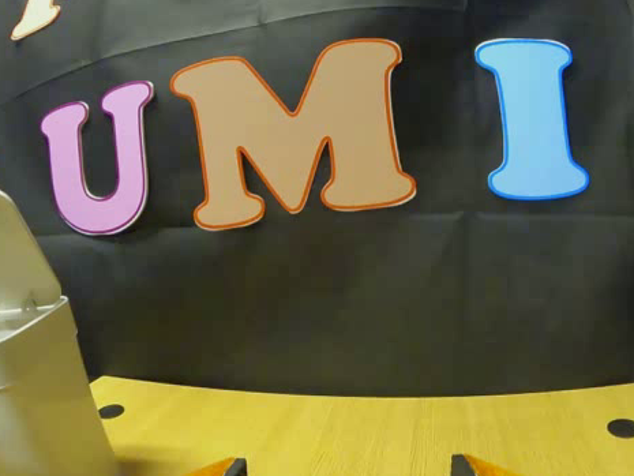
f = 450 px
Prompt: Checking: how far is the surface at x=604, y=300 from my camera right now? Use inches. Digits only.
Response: 25.4

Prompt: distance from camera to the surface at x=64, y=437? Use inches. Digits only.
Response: 15.1

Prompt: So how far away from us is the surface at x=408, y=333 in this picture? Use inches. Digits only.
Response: 28.8

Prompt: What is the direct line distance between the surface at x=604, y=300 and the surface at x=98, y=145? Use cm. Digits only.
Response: 97.5

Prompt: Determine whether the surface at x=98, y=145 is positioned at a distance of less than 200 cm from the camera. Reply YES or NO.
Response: YES.

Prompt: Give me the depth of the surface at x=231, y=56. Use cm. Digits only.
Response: 70.9

